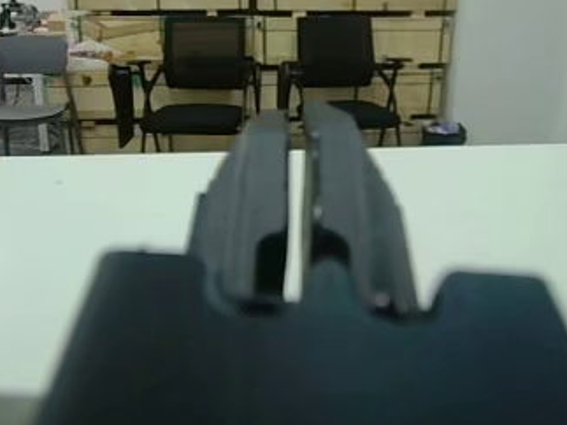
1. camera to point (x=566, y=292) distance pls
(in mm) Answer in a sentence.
The distance between the lens and point (x=566, y=292) is 357 mm.
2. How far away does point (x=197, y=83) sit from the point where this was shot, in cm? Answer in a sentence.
Relative to the camera, point (x=197, y=83) sits at a depth of 282.9 cm.
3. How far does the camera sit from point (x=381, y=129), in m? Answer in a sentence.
Point (x=381, y=129) appears at a camera distance of 2.665 m.
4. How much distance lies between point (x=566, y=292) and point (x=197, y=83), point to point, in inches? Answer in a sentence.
distance from point (x=566, y=292) to point (x=197, y=83) is roughly 105.3 in
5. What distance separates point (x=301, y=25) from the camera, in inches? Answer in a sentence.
In this image, the depth of point (x=301, y=25) is roughly 108.1 in.
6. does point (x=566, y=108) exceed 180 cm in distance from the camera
Yep.
